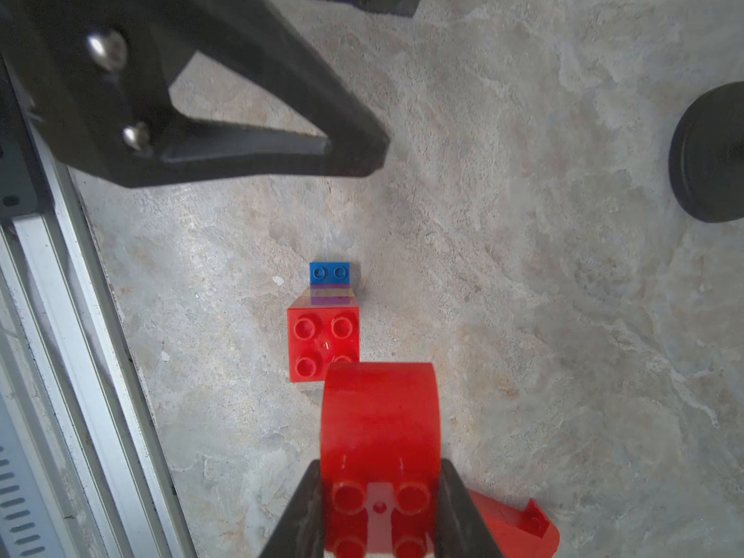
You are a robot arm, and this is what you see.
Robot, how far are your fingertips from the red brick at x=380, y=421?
Distance is 2.2 cm.
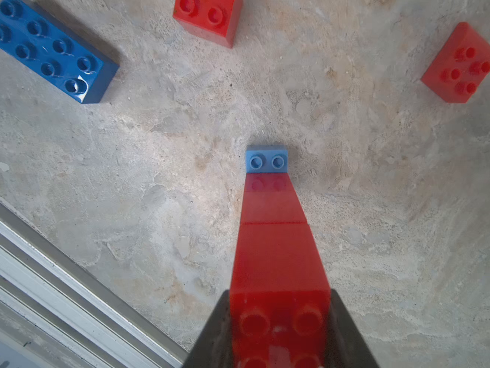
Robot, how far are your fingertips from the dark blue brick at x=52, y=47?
Distance is 19.4 cm.
